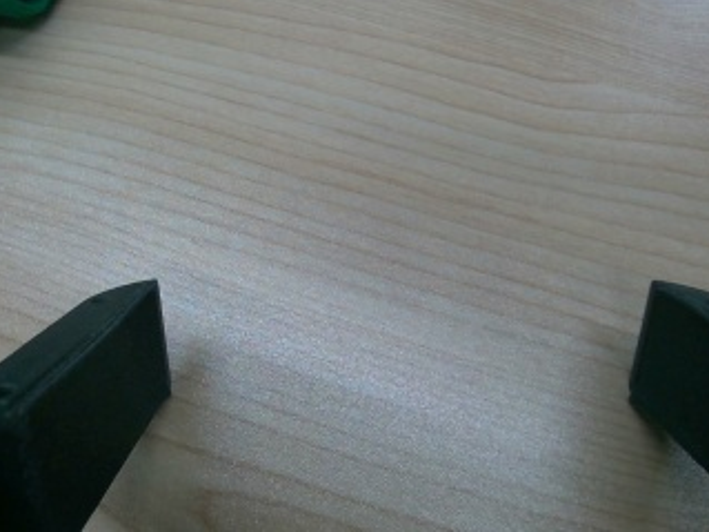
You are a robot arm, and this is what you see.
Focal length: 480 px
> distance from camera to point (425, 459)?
9.1 centimeters
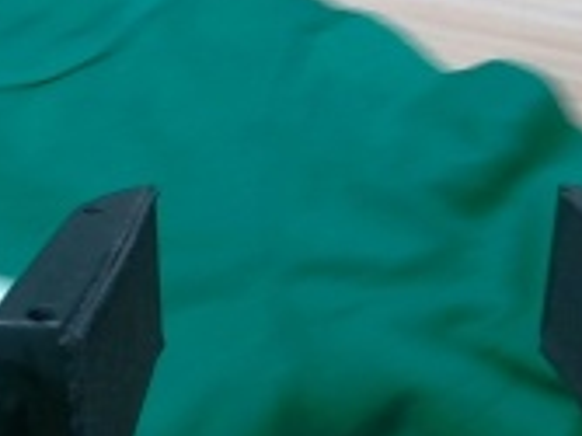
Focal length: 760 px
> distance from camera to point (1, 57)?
23.5 centimeters
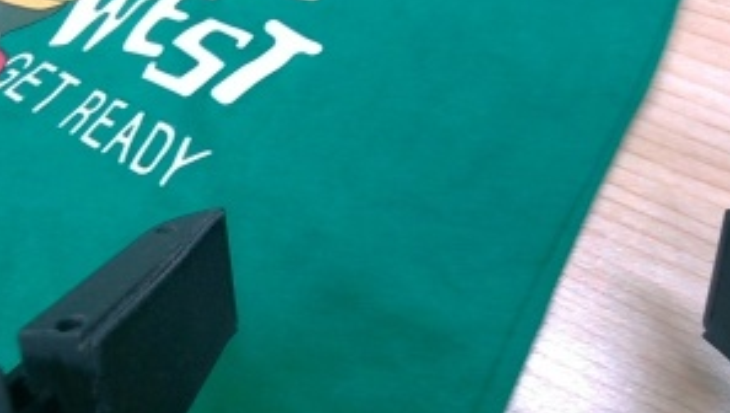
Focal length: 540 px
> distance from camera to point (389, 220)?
12.2 centimeters
